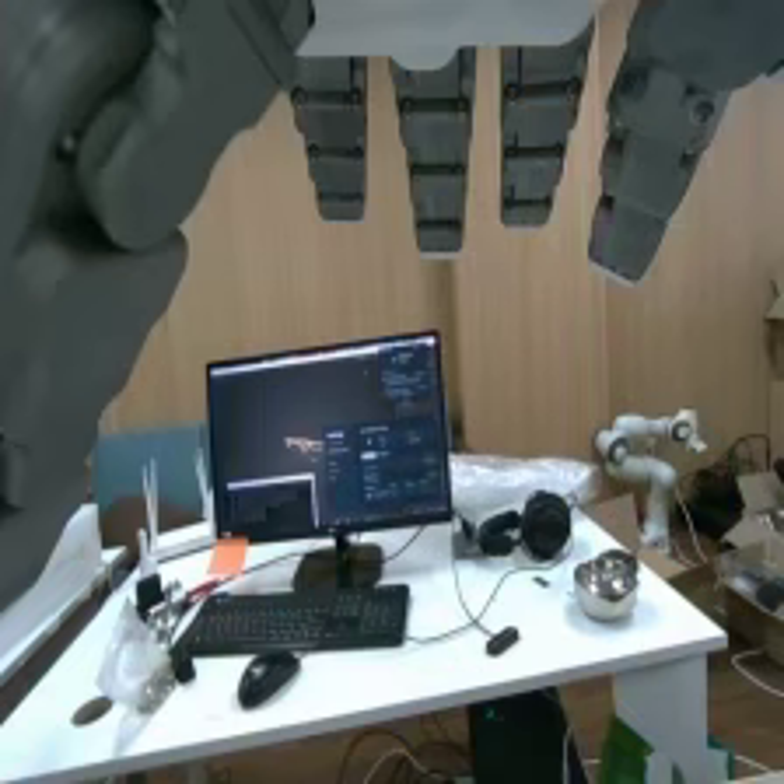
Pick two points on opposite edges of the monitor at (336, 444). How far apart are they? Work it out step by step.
Physical size ≈ 54.9 cm
Opposite edges: (210, 456), (447, 435)
Size in pixels = √((447 − 210)² + (456 − 435)²) = 238 px
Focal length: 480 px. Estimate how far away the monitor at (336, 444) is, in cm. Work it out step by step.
Depth = focal length × physical size / size in pixels = 480 × 54.9 / 238 = 110.7 cm
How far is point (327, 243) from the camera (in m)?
2.74
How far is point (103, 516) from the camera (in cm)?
222.1
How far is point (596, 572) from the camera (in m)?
0.90
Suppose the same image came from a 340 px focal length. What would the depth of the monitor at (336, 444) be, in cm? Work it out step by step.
Depth = focal length × physical size / size in pixels = 340 × 54.9 / 238 = 78.4 cm
